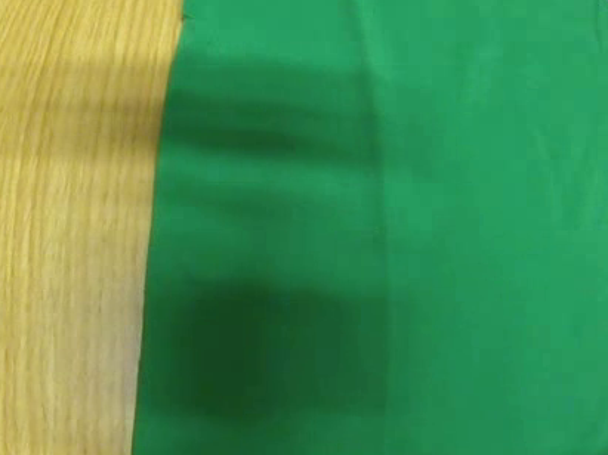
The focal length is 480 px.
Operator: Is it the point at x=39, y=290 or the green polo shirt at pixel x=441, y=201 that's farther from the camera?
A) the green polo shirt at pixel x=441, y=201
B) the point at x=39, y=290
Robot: A
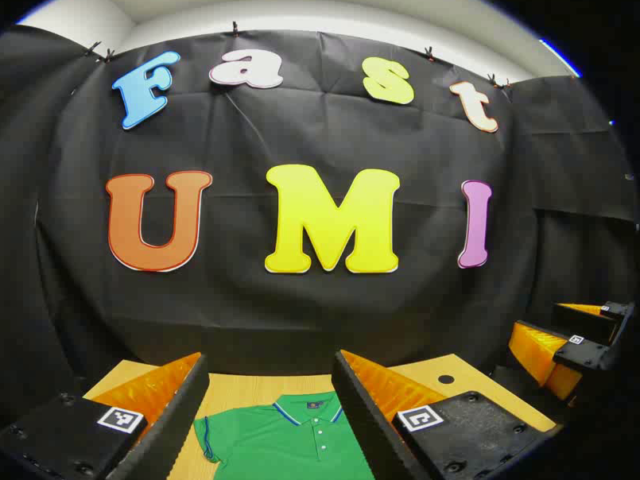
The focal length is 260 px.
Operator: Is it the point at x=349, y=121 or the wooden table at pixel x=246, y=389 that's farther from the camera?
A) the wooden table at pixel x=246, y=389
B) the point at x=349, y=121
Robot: B
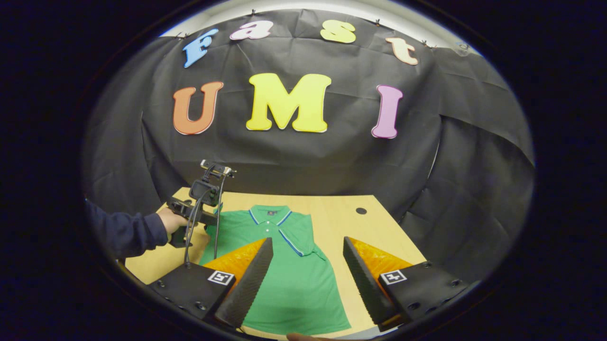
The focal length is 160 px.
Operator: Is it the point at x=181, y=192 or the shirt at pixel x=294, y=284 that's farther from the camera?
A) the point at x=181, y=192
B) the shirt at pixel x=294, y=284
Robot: A
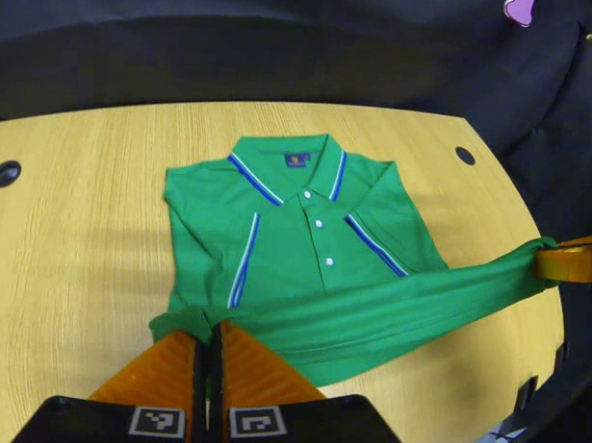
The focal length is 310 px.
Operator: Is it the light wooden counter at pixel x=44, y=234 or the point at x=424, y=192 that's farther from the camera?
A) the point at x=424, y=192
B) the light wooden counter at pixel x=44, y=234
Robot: A
